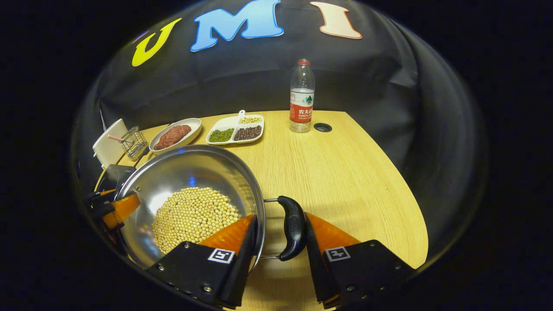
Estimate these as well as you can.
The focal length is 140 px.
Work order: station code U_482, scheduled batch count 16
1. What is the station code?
U_482
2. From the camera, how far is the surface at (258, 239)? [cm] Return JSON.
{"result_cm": 10.5}
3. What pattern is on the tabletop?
Woodgrain
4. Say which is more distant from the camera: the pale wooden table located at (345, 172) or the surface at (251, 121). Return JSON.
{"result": "surface at (251, 121)"}
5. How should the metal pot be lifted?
By its black handle, keeping it level
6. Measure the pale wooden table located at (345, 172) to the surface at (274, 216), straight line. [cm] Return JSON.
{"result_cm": 16.2}
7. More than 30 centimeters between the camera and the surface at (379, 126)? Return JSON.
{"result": true}
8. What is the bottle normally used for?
It is used to hold and pour liquid.
